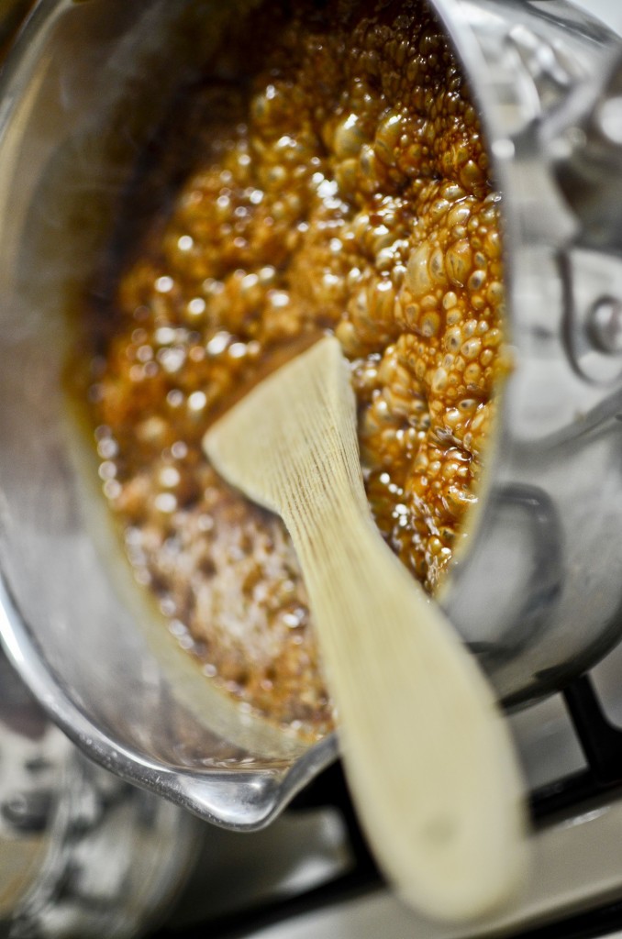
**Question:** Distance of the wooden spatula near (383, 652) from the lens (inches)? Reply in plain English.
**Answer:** It's roughly 19.4 in from the lens.

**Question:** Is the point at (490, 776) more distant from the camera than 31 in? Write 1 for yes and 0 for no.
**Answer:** 0

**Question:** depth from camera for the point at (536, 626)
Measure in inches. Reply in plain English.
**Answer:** 21.1 in.

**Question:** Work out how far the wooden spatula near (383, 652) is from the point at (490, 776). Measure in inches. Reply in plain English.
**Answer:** About 2.9 in apart.

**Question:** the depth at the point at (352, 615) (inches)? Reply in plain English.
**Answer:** Close to 20.7 in.

